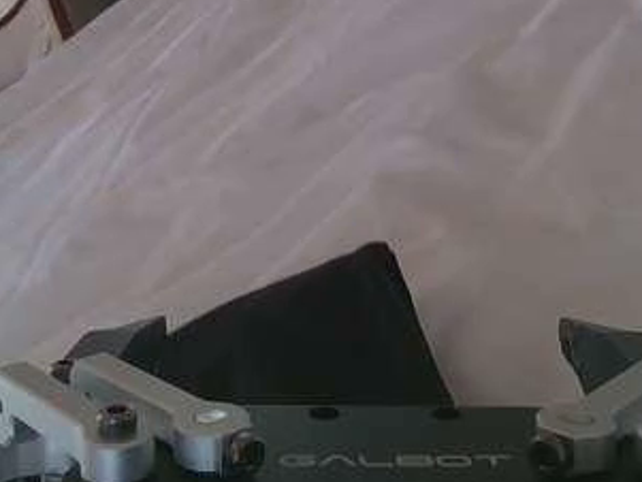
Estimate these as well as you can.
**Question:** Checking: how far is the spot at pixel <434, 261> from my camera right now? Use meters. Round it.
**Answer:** 0.33 meters

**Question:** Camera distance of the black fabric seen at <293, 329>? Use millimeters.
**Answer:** 276 millimeters

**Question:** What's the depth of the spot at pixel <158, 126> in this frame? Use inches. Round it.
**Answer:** 26 inches

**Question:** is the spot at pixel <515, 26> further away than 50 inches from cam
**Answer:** No

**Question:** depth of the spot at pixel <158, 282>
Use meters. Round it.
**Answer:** 0.42 meters

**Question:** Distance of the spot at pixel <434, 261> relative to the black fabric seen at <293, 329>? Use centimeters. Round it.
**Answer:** 8 centimeters

